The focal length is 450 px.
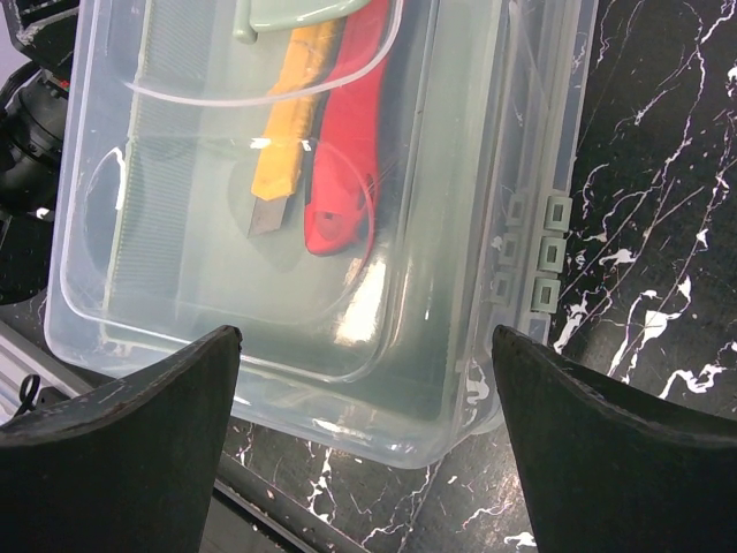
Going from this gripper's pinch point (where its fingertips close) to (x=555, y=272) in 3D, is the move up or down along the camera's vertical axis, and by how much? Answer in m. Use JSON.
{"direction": "up", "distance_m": 0.024}

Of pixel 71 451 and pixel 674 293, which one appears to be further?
pixel 674 293

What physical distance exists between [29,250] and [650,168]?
438 mm

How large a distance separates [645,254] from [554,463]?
248 millimetres

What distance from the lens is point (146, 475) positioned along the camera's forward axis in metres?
0.09

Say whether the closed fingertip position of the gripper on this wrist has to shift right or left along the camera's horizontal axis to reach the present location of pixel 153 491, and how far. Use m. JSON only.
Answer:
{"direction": "left", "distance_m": 0.042}

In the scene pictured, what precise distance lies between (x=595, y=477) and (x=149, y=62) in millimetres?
238

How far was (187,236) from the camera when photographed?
0.790 ft

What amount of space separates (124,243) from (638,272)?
31.0cm

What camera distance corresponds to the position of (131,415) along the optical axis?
0.267ft

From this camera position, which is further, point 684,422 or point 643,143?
point 643,143

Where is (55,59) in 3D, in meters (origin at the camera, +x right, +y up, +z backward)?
(-0.181, 0.127, -0.255)

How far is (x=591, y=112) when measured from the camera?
0.31 m

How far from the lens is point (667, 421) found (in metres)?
0.07

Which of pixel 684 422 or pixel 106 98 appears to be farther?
pixel 106 98

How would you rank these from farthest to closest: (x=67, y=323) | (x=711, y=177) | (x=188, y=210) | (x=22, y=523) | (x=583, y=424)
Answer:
(x=711, y=177), (x=188, y=210), (x=67, y=323), (x=583, y=424), (x=22, y=523)

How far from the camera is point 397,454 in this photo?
0.477 ft

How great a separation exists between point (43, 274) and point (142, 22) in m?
0.23

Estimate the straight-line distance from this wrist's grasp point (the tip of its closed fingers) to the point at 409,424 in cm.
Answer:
3.1

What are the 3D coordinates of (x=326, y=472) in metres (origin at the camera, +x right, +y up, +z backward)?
(-0.039, -0.162, -0.380)

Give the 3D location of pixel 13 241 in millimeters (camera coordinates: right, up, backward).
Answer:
(-251, 28, -311)

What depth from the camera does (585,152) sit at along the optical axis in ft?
1.03

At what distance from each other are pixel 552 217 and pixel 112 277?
0.21m

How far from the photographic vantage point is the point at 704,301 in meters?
0.28

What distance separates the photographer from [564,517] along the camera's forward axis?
0.10m

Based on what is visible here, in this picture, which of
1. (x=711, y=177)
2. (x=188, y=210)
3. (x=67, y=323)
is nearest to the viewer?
(x=67, y=323)

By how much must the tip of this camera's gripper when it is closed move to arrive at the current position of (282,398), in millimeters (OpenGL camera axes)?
(-32, -24, -19)
